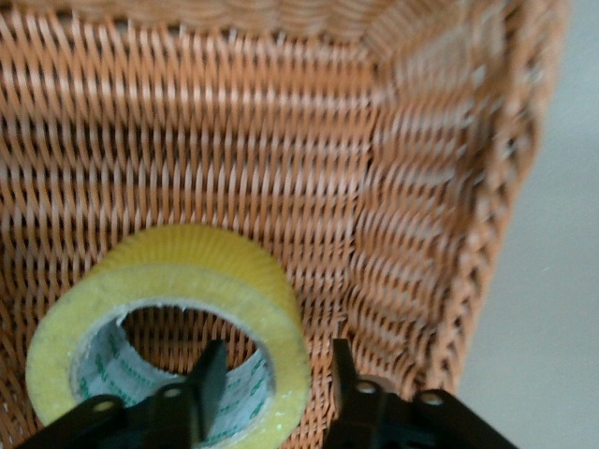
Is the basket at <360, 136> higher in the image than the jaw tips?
yes

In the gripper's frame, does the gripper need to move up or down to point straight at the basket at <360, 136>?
up

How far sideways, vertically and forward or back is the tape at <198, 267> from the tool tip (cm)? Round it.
left 3, up 5, back 2

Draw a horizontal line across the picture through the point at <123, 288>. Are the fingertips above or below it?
below

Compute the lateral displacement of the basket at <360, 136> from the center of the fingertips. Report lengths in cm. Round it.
right 4

